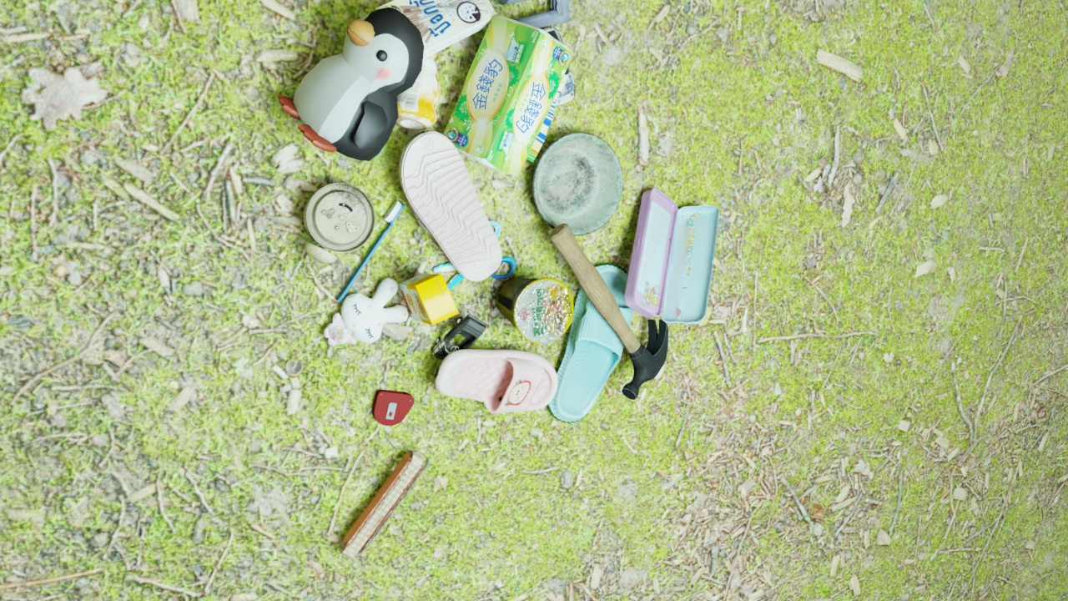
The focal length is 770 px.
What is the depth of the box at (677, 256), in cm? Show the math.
Edge pixels: (663, 193), (642, 316)
Actual span ≈ 20.2 cm
Span in pixels = √((663 - 642)² + (316 - 193)²) = 125 px
Distance from the camera = focal length × actual span / span in pixels = 770 × 20.2 / 125 = 124.4 cm
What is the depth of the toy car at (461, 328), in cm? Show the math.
Edge pixels: (477, 318), (439, 359)
Actual span ≈ 8.4 cm
Span in pixels = √((477 - 439)² + (359 - 318)²) = 56 px
Distance from the camera = focal length × actual span / span in pixels = 770 × 8.4 / 56 = 115.5 cm
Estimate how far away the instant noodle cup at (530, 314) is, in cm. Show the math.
Edge pixels: (497, 306), (573, 306)
Actual span ≈ 11.5 cm
Span in pixels = 573 - 497 = 76 px
Distance from the camera = focal length × actual span / span in pixels = 770 × 11.5 / 76 = 116.5 cm
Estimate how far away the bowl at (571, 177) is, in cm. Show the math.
Edge pixels: (577, 132), (577, 235)
Actual span ≈ 16.0 cm
Span in pixels = 235 - 132 = 103 px
Distance from the camera = focal length × actual span / span in pixels = 770 × 16.0 / 103 = 119.6 cm
